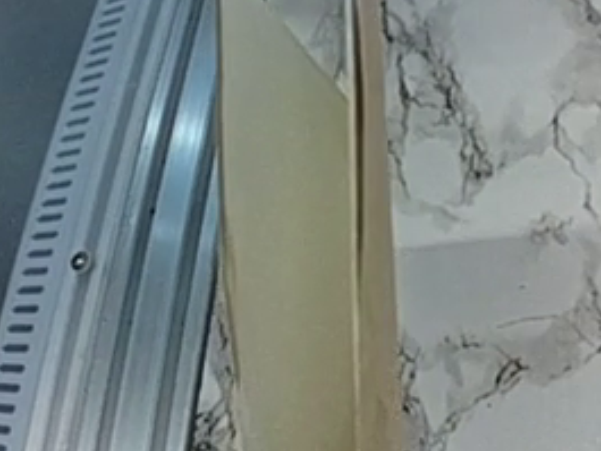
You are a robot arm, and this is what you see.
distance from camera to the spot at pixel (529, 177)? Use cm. I'd say 31.2 cm.
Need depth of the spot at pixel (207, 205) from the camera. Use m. I'd say 0.375 m.
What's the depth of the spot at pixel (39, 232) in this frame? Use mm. It's about 413 mm away.
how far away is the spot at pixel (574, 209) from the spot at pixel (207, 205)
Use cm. It comes to 17.1 cm.
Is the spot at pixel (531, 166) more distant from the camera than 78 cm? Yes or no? no
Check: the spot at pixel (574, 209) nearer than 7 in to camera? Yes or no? no
